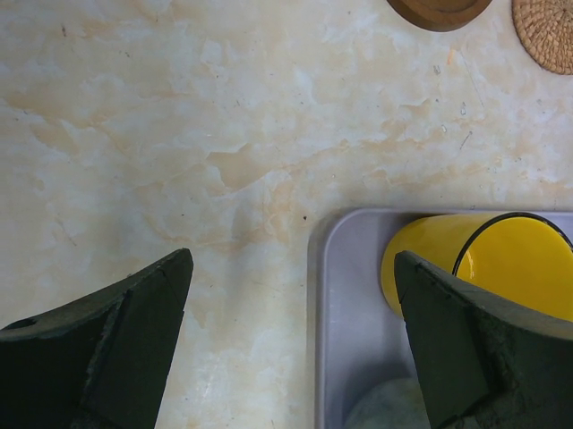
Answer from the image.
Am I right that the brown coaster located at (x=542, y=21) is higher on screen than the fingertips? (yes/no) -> Yes.
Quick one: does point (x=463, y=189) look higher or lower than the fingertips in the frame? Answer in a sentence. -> In the frame, point (x=463, y=189) appears higher than the fingertips.
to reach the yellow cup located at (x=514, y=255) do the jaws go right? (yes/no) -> Yes
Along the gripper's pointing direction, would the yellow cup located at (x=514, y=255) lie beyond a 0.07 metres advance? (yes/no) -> No
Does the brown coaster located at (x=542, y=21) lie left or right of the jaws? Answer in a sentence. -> Measured against the claw, the brown coaster located at (x=542, y=21) lies right.
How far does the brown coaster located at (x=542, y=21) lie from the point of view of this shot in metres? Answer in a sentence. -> The estimated depth of the brown coaster located at (x=542, y=21) from the camera is 0.296 metres.
